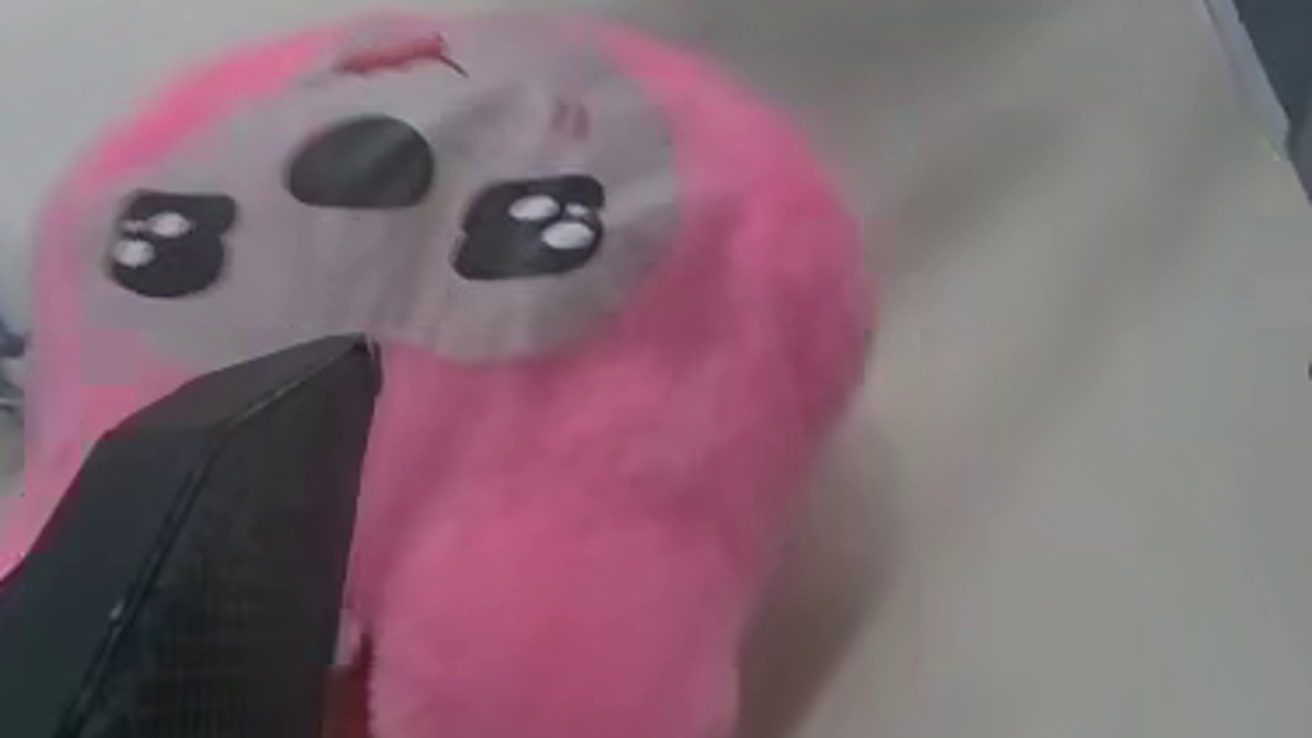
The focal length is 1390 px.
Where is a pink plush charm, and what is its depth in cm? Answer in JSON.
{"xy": [593, 253], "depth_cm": 14.2}
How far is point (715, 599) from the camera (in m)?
0.131
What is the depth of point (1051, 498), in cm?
18.8
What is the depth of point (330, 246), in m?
0.148
